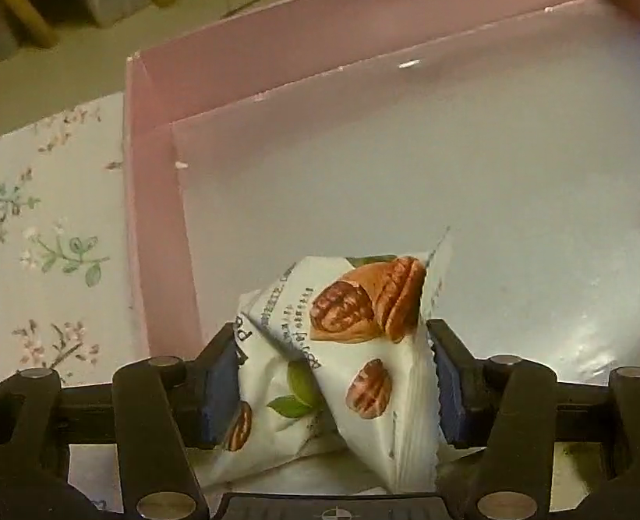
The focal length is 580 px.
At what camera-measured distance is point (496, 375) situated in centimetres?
10.2

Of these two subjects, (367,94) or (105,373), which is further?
(367,94)

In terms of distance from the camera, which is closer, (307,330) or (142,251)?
(307,330)

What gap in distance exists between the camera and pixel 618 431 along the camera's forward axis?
3.08 inches

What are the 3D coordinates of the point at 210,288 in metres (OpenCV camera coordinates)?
(-0.040, 0.011, 0.213)

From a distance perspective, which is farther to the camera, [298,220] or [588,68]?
[588,68]

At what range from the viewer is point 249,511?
6.4cm

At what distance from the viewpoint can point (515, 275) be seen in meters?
0.196

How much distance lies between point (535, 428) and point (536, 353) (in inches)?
4.22

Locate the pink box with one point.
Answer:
[151, 157]

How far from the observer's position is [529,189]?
0.704ft

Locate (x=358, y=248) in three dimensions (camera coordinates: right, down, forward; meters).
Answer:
(0.014, -0.004, 0.213)

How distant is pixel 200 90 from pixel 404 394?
18.1cm

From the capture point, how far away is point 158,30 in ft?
2.886

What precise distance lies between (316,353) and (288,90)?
16.6cm

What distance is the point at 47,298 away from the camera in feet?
0.738

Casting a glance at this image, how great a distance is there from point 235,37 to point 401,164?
0.298 ft

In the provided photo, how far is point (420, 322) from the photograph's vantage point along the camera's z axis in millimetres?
137

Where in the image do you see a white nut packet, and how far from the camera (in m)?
[345,351], 0.130 m
